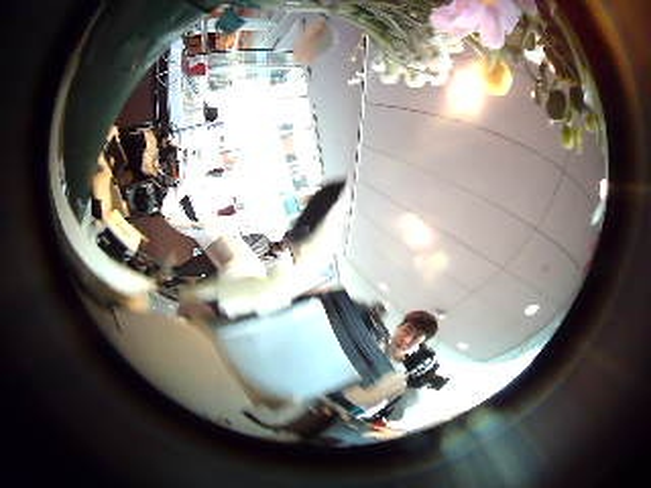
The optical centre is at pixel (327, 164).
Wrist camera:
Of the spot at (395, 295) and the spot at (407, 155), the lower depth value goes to the spot at (407, 155).
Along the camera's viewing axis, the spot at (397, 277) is 7 feet out.
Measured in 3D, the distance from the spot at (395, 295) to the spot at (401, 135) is 9 feet.
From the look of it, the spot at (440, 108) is 4 feet from the camera.
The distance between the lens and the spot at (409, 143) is 5 feet.
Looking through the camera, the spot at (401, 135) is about 5 feet away.
